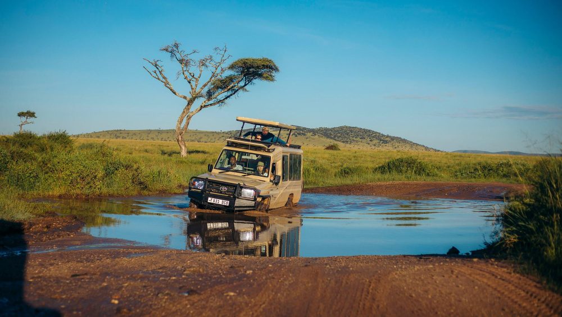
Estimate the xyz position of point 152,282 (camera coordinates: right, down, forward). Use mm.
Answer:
(-1479, 1431, 5820)

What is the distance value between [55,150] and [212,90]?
20562 mm

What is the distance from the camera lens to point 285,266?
266 inches

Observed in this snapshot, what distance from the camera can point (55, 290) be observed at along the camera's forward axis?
5.46 m

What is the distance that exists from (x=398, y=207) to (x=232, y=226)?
8116 millimetres

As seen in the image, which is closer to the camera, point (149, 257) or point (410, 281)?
point (410, 281)

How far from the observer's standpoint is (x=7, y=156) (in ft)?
59.0

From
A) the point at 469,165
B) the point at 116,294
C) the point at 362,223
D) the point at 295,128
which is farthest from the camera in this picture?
the point at 469,165

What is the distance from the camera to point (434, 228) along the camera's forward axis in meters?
12.4

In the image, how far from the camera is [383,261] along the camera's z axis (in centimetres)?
707

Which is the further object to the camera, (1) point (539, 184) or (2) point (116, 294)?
(1) point (539, 184)

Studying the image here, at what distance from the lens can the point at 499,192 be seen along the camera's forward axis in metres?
21.8

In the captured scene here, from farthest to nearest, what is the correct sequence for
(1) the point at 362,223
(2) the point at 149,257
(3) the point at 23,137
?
(3) the point at 23,137
(1) the point at 362,223
(2) the point at 149,257

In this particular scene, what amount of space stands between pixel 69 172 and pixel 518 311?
15522 millimetres

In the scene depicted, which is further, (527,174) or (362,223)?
(362,223)

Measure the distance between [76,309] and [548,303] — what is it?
4.68 meters

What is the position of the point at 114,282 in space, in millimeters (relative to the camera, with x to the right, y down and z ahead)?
(-1908, 1427, 5805)

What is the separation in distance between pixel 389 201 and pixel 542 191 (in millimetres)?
12104

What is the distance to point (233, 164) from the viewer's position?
1448 cm

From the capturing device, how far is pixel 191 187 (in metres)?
13.2

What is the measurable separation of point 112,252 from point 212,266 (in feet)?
6.57

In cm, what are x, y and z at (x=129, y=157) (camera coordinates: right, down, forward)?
(-677, -3, 2259)

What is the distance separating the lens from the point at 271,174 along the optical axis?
1409 cm
